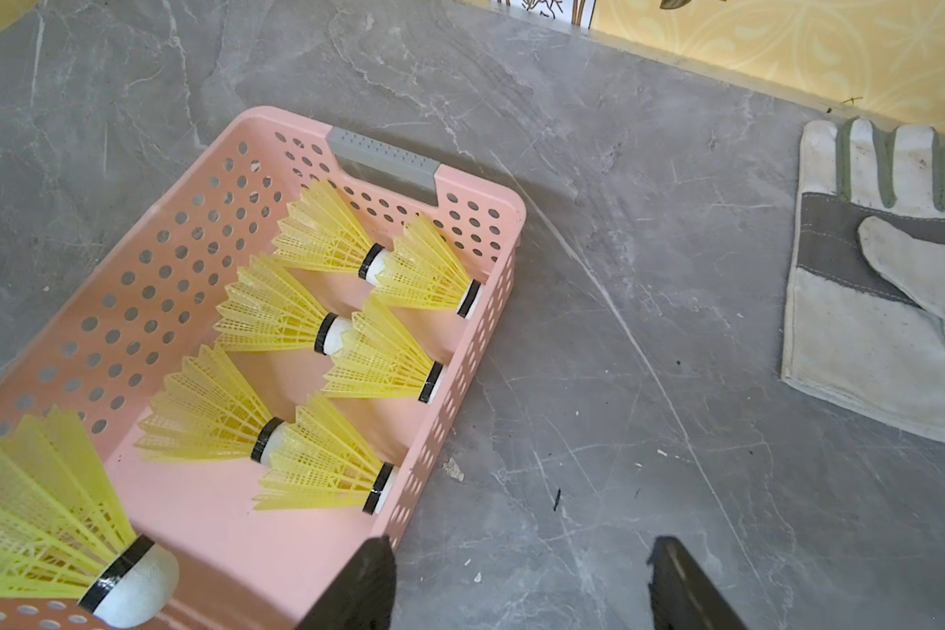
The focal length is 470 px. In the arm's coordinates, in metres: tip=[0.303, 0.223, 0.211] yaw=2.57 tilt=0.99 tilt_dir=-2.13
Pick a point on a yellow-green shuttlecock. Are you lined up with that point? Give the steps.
Yellow-green shuttlecock: at (275, 318)
Going straight down, the gripper lands at: (517, 577)
Gap right in the picture ~ -0.158 m
Gap up in the picture ~ 0.135 m
Picture right, in the arm's axes = (cos(yaw), sin(yaw)) = (cos(2.57), sin(2.57)) = (-0.841, 0.541)
Picture up, in the arm's axes = (-sin(yaw), cos(yaw)) = (-0.541, -0.841)
Move = gap right * picture right + gap up * picture up = -0.158 * (-0.841, 0.541) + 0.135 * (-0.541, -0.841) = (0.060, -0.199) m
Target = tip + move = (0.303, 0.223) + (0.060, -0.199) = (0.363, 0.024) m
Distance to move = sqrt(0.060**2 + (-0.199)**2) = 0.208 m
Lined up (within 0.02 m)? 0.208 >= 0.02, so no
